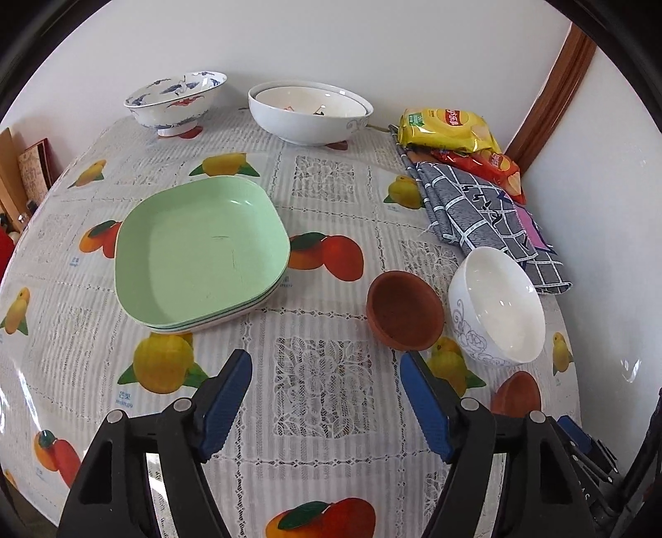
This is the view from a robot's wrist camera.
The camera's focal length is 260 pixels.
(1) whats closer to the camera the white flower-patterned bowl at 499,306 or pixel 231,297
[a] pixel 231,297
[b] the white flower-patterned bowl at 499,306
Solution: a
(2) Roughly how far is the small brown clay bowl at 404,310 from the white flower-patterned bowl at 499,306 in the actual scene?
[a] 6.3 cm
[b] 12.0 cm
Solution: b
(3) Determine whether pixel 406,96 is positioned farther from the camera than the blue-and-red patterned bowl at 178,101.
[a] Yes
[b] No
Solution: a
(4) Depth reading at pixel 283,200?
[a] 27.1 cm
[b] 13.1 cm
Solution: a
(5) Estimate the true distance between pixel 428,354 and the blue-and-red patterned bowl at 178,101.
[a] 43.7 cm
[b] 24.2 cm
Solution: a
(6) From the camera, how far is the small brown clay bowl at 404,310?
[a] 10.3 cm
[b] 46.1 cm
[c] 21.8 cm
Solution: c
(7) What is the distance between the camera and pixel 428,354?
[a] 21.5 cm
[b] 9.8 cm
[c] 47.3 cm
[d] 4.5 cm
Solution: a
